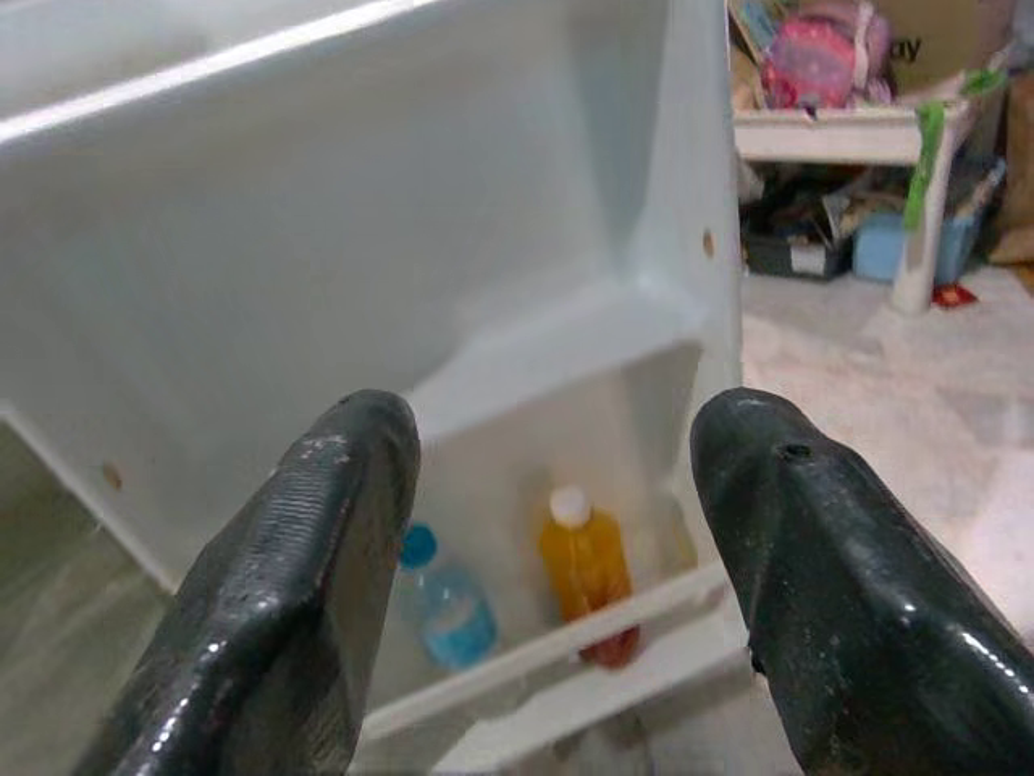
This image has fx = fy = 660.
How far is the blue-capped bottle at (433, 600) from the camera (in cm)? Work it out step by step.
Real size: about 6.2 cm
Edge pixels: (406, 618), (473, 576)
Size in pixels = sqrt((473 - 406)^2 + (618 - 576)^2) = 79 px
Depth = focal length * real size / size in pixels = 660 * 6.2 / 79 = 51.8 cm
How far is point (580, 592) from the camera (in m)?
0.536
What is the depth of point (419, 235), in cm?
37.7
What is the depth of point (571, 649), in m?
0.522
